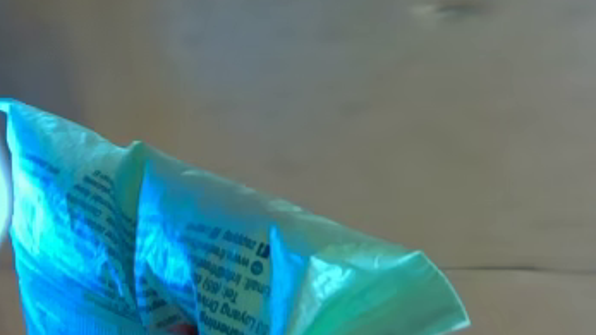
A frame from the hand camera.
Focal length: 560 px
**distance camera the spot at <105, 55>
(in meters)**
0.217 m

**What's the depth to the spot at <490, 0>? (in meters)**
0.183 m

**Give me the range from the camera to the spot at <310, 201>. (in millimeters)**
227 mm

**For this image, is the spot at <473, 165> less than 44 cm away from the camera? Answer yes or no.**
yes

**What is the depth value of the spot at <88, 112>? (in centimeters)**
22.9 cm

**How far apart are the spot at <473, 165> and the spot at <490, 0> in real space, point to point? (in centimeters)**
5.9 cm

